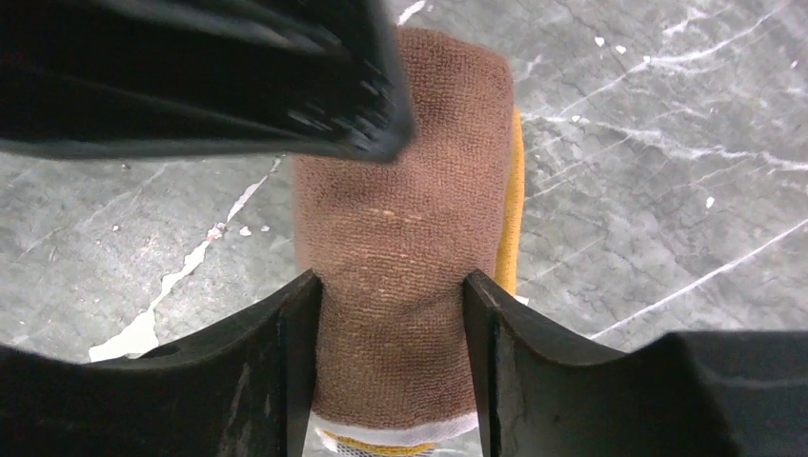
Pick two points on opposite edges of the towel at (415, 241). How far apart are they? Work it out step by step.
Physical size ≈ 8.4 cm
Opposite edges: (294, 241), (516, 241)
Apparent size = 516 − 294 = 222 px
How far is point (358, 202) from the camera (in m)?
0.124
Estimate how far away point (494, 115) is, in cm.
13.4
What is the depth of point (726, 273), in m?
0.201
